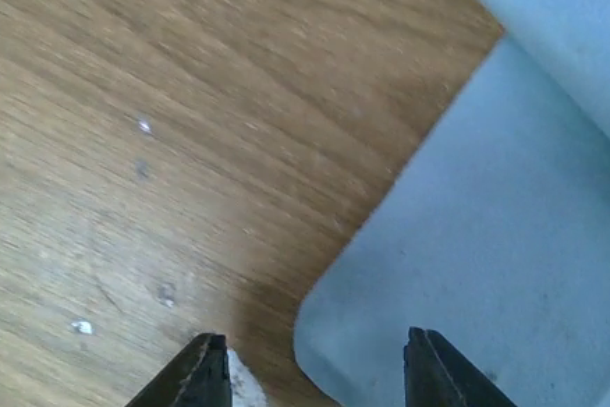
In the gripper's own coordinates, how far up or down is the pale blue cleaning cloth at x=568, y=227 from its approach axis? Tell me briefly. It's 21 millimeters up in the gripper's frame.
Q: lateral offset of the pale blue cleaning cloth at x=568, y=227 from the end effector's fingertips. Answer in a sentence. The horizontal offset in the image from the tool tip to the pale blue cleaning cloth at x=568, y=227 is 45 millimeters right.
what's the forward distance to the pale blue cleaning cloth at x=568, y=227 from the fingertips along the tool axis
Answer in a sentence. Only counting the approach direction, the pale blue cleaning cloth at x=568, y=227 is forward of the fingertip plane by 11 millimeters.
